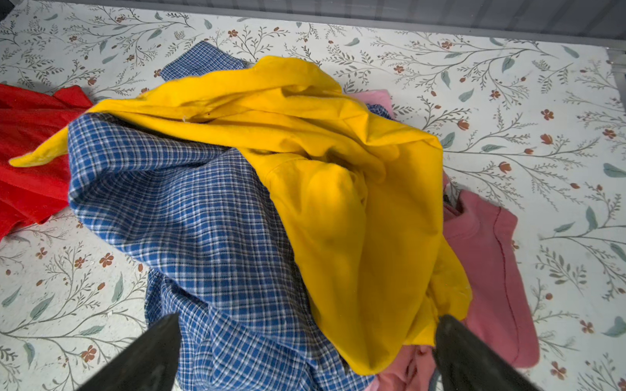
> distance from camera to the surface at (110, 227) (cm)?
14.0 cm
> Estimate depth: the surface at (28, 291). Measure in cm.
32.0 cm
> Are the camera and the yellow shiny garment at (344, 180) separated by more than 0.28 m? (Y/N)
N
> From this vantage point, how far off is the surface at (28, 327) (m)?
0.306 m
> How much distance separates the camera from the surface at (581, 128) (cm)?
35.1 cm
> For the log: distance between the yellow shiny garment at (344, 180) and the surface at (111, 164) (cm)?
13.9 cm
